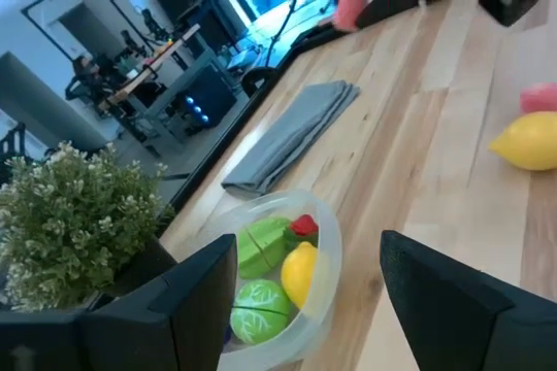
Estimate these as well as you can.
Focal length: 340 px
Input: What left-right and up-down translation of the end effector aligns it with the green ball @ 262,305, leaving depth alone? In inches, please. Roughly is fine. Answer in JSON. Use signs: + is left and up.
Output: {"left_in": 1, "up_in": -5}
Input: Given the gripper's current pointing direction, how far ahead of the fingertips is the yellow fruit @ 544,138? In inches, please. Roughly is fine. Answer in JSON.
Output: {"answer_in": 5}
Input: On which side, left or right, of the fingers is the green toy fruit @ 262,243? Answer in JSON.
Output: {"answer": "left"}
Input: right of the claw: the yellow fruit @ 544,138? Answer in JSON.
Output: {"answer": true}
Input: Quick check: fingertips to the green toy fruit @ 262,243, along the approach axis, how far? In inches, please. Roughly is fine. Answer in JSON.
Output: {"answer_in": 7}
